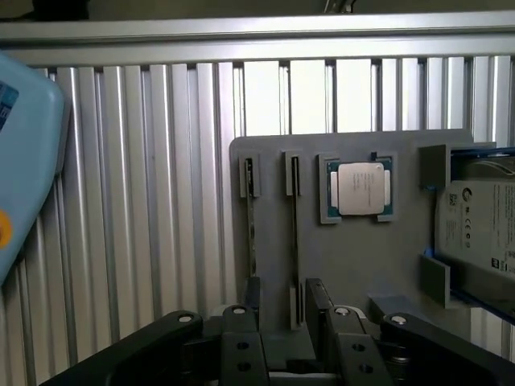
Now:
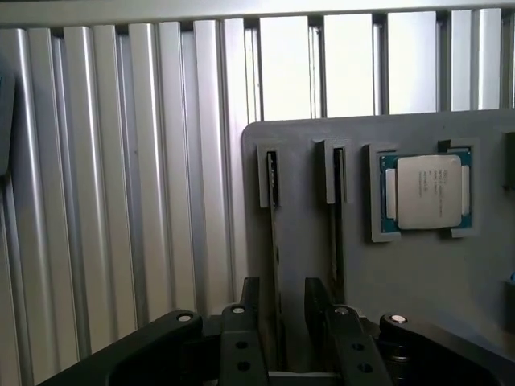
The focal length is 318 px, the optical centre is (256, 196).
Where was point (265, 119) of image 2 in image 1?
[247, 134]
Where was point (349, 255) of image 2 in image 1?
[306, 233]
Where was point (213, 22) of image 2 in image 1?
[210, 64]
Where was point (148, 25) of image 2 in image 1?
[164, 66]
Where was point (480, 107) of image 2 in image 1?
[404, 128]
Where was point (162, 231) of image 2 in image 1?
[171, 214]
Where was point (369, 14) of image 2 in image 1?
[323, 60]
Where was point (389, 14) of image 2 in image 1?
[337, 60]
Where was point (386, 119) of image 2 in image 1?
[331, 136]
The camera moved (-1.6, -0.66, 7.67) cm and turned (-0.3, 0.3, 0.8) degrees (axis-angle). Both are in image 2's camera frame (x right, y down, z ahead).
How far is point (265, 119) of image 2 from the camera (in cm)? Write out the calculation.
In image 1: (247, 134)
Lens distortion: small
With the camera's turn undone = (247, 134) rotated by (0.3, -0.3, -0.8) degrees = (244, 132)
Shift in x = 244 − 265 = -21 px
Pixels from centre = 244 − 256 = -12 px
Depth = (focal length × move right − pixels from centre × move ahead) ÷ shift = (318 × (-1.6) − (-12) × 7.67) ÷ (-21) = (-508.8 − (-92.04)) ÷ (-21) = -416.76 ÷ (-21) = 19.8 cm
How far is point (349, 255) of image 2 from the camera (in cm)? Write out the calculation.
In image 1: (306, 233)
Lens distortion: small
With the camera's turn undone = (306, 233) rotated by (0.3, -0.3, -0.8) degrees = (305, 231)
Shift in x = 305 − 349 = -44 px
Pixels from centre = 305 − 256 = 49 px
Depth = (focal length × move right − pixels from centre × move ahead) ÷ shift = (318 × (-1.6) − 49 × 7.67) ÷ (-44) = (-508.8 − 375.83) ÷ (-44) = -884.63 ÷ (-44) = 20.1 cm
